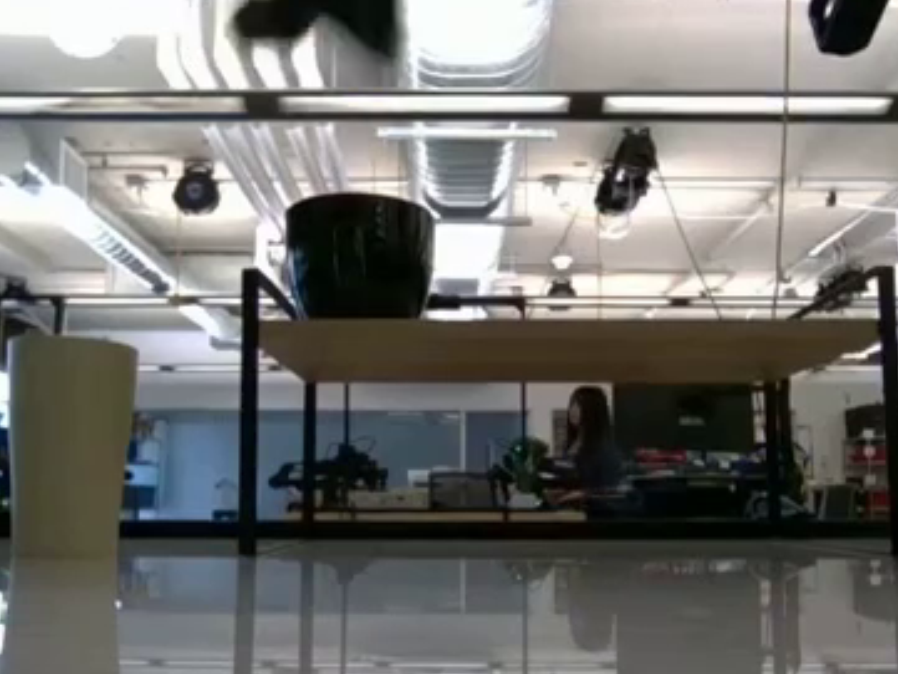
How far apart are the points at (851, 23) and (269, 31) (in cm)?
33.1
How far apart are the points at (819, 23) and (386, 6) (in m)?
0.288
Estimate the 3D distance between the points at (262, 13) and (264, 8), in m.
0.005
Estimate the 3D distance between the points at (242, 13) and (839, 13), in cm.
34.1
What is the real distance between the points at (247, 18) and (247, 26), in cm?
0.7
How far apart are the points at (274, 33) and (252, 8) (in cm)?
1.8
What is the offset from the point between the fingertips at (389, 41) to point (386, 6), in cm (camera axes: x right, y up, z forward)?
0.0, 1.7, -1.8
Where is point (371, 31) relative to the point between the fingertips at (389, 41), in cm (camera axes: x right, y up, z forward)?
-1.0, -0.5, -2.6
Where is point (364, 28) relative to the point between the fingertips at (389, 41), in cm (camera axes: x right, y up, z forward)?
-1.6, -0.3, -2.6
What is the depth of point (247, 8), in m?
0.491
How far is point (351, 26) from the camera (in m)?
0.571
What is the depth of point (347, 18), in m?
0.564
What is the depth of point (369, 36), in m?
0.575
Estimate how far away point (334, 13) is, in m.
0.563
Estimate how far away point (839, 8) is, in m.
0.427
